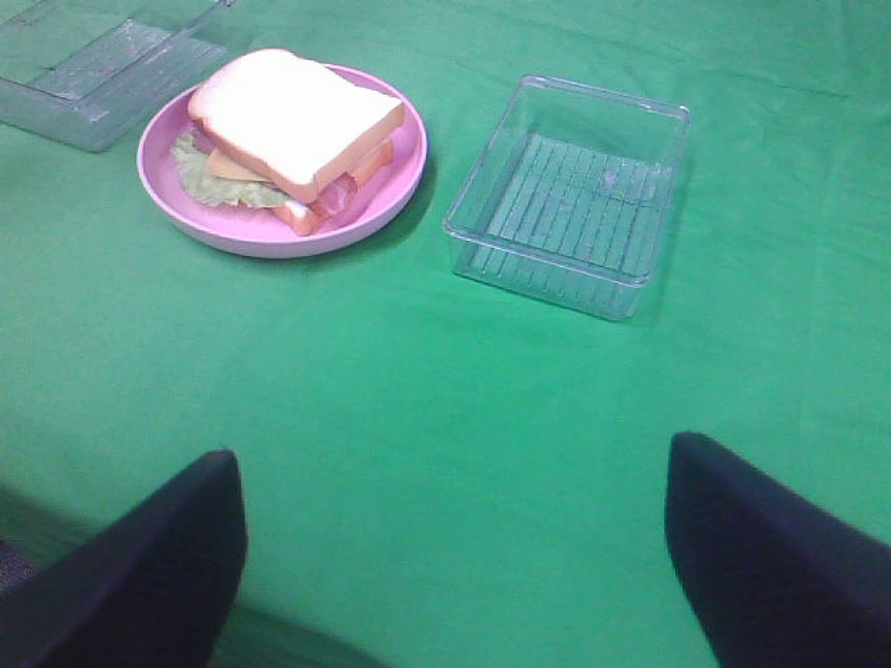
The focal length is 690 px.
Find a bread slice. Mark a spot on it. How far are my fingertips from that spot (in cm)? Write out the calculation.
Where the fingertips would meet: at (445, 488), depth ≈ 12.0 cm
Bread slice: at (288, 118), depth ≈ 48.8 cm
Forward = object depth − fingertip depth = 48.8 − 12.0 = 36.8 cm
Right of the fingertips ≈ -10.9 cm
Down from the fingertips ≈ -16.3 cm
Distance = √(forward² + right² + down²) = √(36.8² + (-10.9)² + (-16.3)²) = 41.7 cm
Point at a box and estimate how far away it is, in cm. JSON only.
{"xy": [554, 219], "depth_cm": 50.8}
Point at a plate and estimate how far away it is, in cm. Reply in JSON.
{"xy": [240, 230], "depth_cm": 47.9}
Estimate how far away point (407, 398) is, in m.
0.41
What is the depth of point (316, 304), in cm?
44.9
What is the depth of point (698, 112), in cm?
59.9
